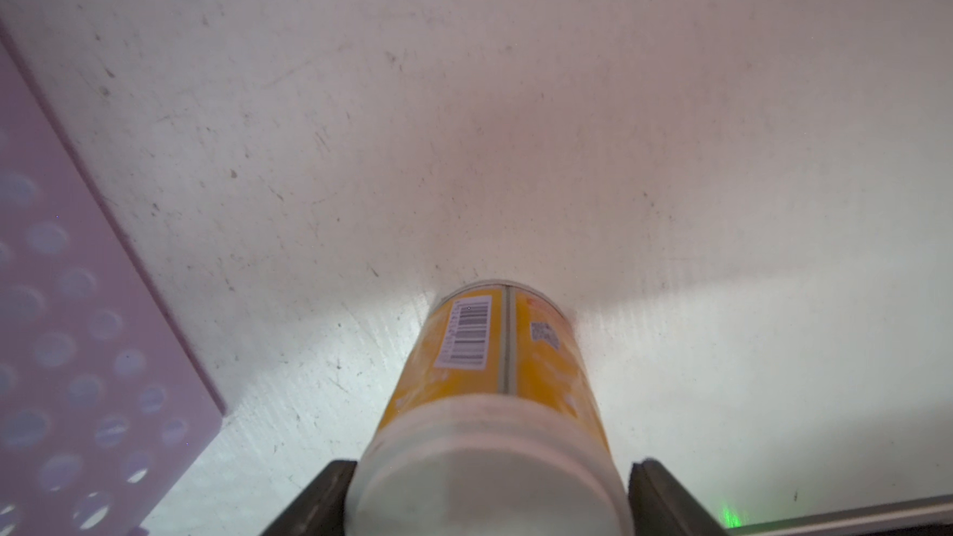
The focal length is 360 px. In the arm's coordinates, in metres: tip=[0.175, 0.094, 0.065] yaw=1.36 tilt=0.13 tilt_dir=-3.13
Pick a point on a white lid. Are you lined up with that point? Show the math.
White lid: pixel (488, 513)
Going straight down, the gripper lands at: (504, 482)
Offset right in the picture ≈ -0.003 m
Offset up in the picture ≈ 0.008 m, ignoring height (the point only appears below the landing spot because of the viewpoint)
Picture right, in the arm's axes = (cos(yaw), sin(yaw)) = (cos(1.36), sin(1.36)) = (0.209, 0.978)
Picture up, in the arm's axes = (-sin(yaw), cos(yaw)) = (-0.978, 0.209)
Move = offset right × picture right + offset up × picture up = -0.003 × (0.209, 0.978) + 0.008 × (-0.978, 0.209) = (-0.008, -0.001) m
Goal = tip + move = (0.175, 0.094) + (-0.008, -0.001) = (0.167, 0.093) m
Length of the move = √((-0.008)² + (-0.001)²) = 0.008 m
Lined up (within 0.02 m)? 0.008 < 0.02, so yes
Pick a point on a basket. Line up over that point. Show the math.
Basket: pixel (84, 344)
Going straight down, the gripper lands at: (504, 482)
Offset right in the picture ≈ -0.140 m
Offset up in the picture ≈ 0.019 m
Picture right, in the arm's axes = (cos(yaw), sin(yaw)) = (cos(1.36), sin(1.36)) = (0.209, 0.978)
Picture up, in the arm's axes = (-sin(yaw), cos(yaw)) = (-0.978, 0.209)
Move = offset right × picture right + offset up × picture up = -0.140 × (0.209, 0.978) + 0.019 × (-0.978, 0.209) = (-0.048, -0.133) m
Goal = tip + move = (0.175, 0.094) + (-0.048, -0.133) = (0.127, -0.039) m
Length of the move = √((-0.048)² + (-0.133)²) = 0.141 m
Lined up before the move (within 0.02 m)? 0.141 ≥ 0.02, so no
